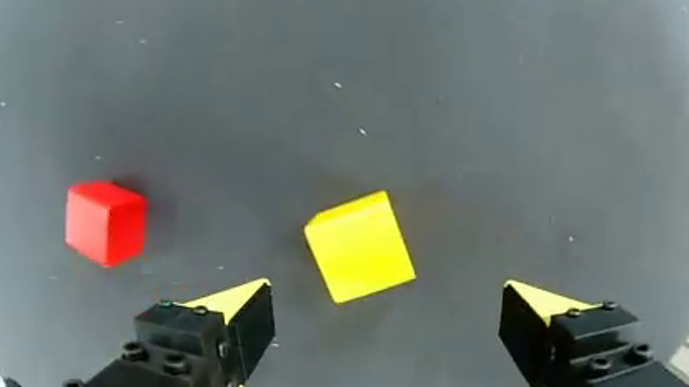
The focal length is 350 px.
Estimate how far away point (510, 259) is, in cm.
14.5
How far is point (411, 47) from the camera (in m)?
0.143
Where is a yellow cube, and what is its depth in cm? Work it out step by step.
Location: (356, 240)
Endpoints: (319, 263), (400, 234)
Size in the image = √((400 − 319)² + (263 − 234)²) = 86 px
Real size ≈ 2.9 cm
Depth = focal length × real size ÷ size in the image = 350 × 2.9 ÷ 86 = 11.8 cm
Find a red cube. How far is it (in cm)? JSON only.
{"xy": [105, 211], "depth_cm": 11.1}
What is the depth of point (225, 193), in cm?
14.0
